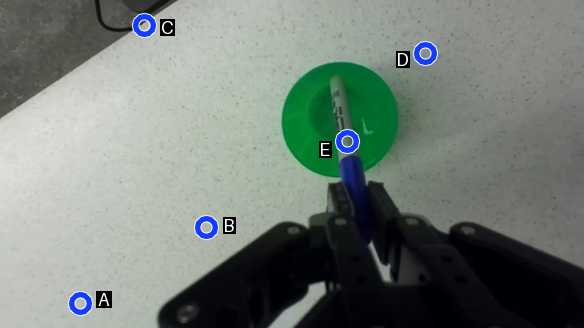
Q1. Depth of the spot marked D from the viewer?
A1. 282 millimetres

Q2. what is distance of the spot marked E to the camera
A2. 182 millimetres

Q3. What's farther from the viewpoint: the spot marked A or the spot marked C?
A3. the spot marked A

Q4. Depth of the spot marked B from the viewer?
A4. 343 millimetres

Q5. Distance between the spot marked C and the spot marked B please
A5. 199 millimetres

